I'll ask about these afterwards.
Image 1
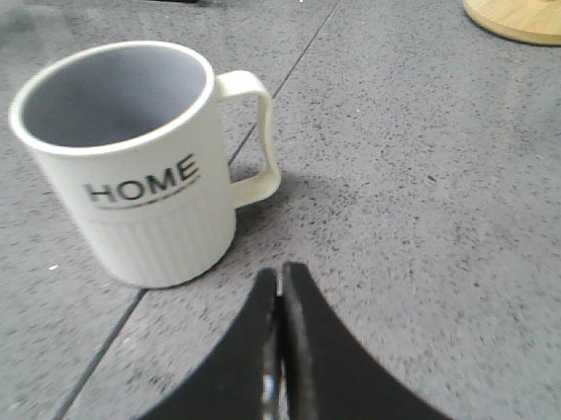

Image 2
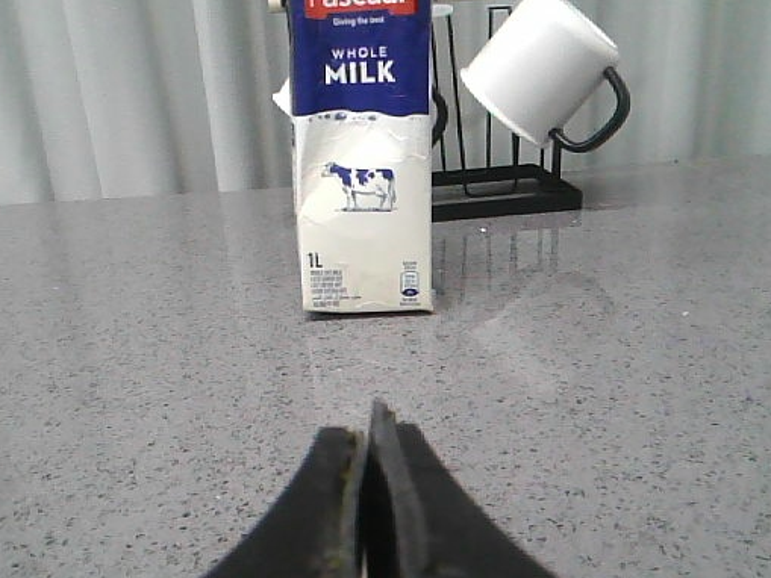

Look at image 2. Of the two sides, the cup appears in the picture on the right.
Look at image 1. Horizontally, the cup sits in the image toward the left.
